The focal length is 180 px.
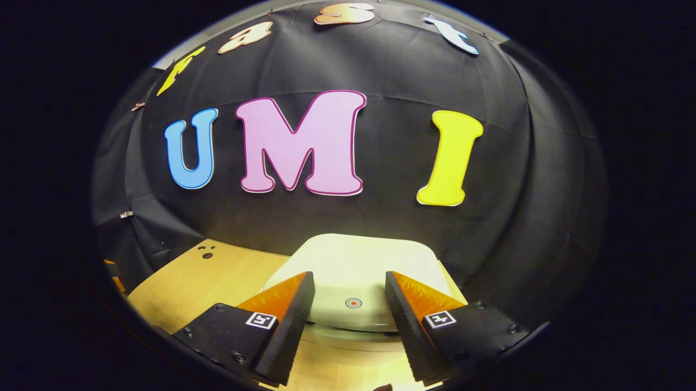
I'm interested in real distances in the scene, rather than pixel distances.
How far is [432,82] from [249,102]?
18.83 inches

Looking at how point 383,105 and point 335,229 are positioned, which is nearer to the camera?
point 383,105

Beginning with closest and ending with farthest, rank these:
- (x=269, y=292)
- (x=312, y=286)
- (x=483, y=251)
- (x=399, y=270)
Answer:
1. (x=269, y=292)
2. (x=312, y=286)
3. (x=399, y=270)
4. (x=483, y=251)

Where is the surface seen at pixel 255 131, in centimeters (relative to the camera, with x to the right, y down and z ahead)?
(-24.6, -20.6, 37.7)

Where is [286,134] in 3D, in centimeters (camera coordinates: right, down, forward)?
(-15.3, -18.4, 38.3)

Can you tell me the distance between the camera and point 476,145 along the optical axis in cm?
35.8

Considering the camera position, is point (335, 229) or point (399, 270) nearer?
point (399, 270)

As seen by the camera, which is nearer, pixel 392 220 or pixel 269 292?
pixel 269 292

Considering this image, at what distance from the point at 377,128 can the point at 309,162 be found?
7.39 inches

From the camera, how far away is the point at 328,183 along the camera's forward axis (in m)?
0.44

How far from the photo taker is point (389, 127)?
36.6cm

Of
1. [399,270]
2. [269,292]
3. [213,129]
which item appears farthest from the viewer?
[213,129]

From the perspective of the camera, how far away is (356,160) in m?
0.41

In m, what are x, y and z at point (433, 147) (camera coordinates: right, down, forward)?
(0.208, -0.148, 0.378)

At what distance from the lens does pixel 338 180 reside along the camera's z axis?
0.43m

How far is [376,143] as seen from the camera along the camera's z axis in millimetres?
387

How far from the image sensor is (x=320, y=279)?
16.3 centimetres

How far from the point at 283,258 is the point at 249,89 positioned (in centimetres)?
67.3

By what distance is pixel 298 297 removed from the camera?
9.9cm

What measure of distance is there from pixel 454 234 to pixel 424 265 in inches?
15.76

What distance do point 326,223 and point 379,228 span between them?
157 millimetres

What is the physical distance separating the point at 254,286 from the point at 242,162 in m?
0.44

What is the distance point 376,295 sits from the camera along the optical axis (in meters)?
0.14
